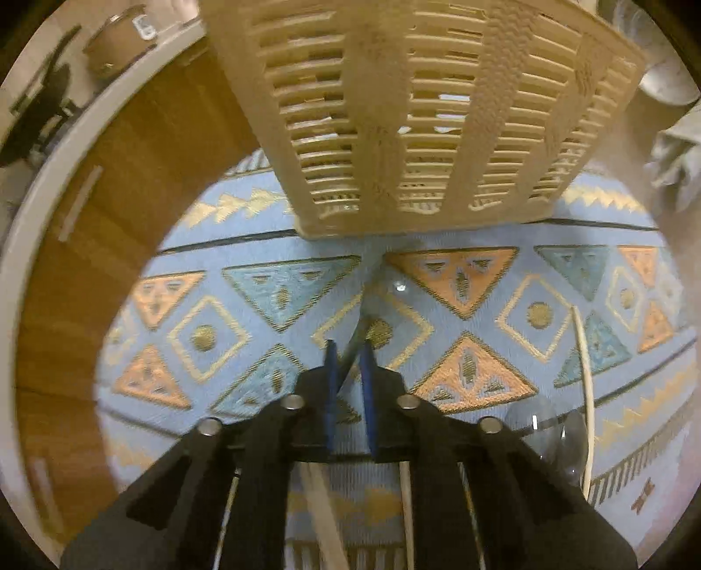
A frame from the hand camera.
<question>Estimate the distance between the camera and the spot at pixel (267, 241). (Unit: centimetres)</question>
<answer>15.9</answer>
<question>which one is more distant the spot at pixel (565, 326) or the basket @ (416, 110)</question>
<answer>spot at pixel (565, 326)</answer>
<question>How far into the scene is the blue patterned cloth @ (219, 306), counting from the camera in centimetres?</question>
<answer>14.7</answer>
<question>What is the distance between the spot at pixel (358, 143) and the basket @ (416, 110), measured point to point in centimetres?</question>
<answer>3.0</answer>
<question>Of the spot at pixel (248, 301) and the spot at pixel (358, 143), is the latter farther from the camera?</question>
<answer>no</answer>
